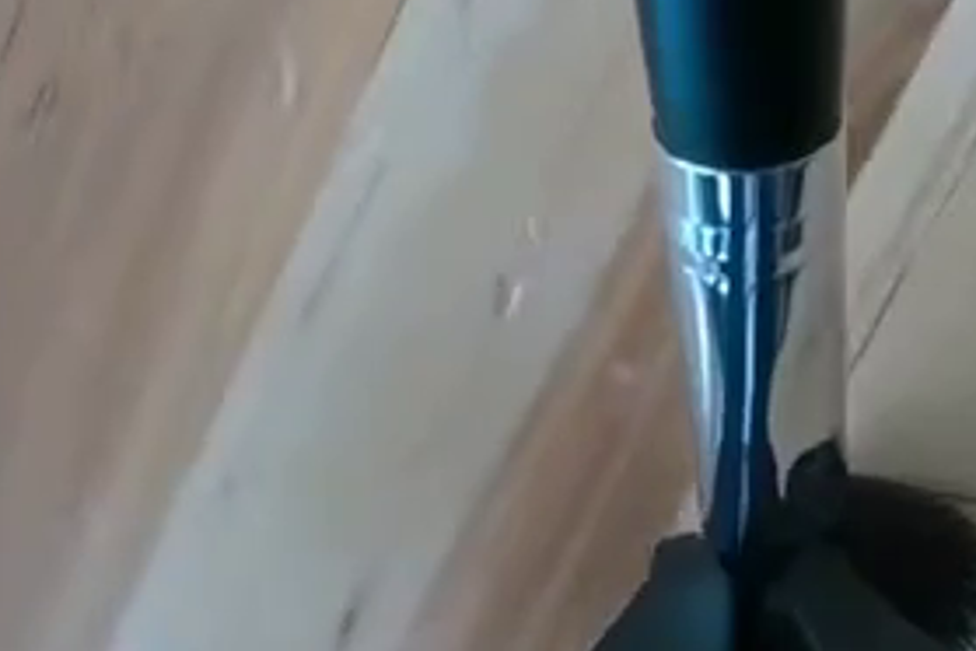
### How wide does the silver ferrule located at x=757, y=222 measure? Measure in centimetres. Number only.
1.1

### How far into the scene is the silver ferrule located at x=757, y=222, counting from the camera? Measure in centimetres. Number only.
7.1

